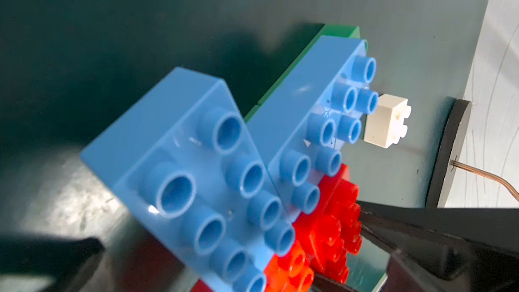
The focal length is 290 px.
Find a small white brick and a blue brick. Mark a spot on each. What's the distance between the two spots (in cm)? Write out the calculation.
Small white brick: pixel (387, 128), depth ~ 22.1 cm
Blue brick: pixel (176, 159), depth ~ 6.7 cm
Difference in the image plane ~ 12.1 cm
Depth difference = 22.1 - 6.7 = 15.4 cm
Total distance = sqrt(difference in the image plane**2 + depth difference**2) = sqrt(12.1**2 + 15.4**2) = 19.6 cm
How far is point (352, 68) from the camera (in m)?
0.119
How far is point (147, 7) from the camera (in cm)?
8.6
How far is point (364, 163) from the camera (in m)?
0.250
